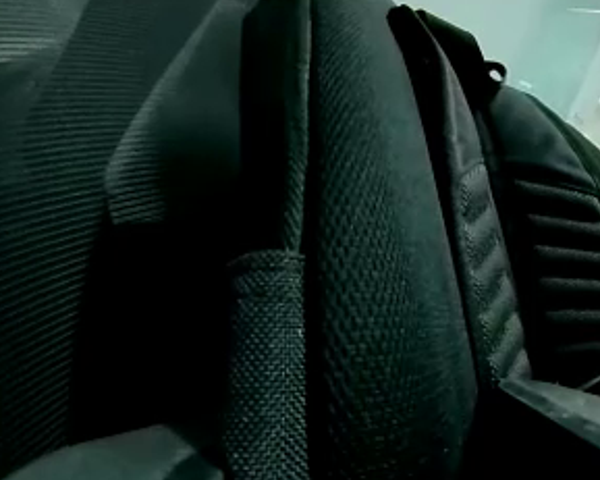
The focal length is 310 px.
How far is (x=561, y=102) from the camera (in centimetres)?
206.7

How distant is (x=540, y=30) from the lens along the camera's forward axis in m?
1.619

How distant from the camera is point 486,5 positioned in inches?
55.03

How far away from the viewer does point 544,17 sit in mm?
1558

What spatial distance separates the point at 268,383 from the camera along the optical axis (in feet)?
0.234

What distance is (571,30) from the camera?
1645 mm

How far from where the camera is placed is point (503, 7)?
56.67 inches

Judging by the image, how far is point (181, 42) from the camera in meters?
0.234
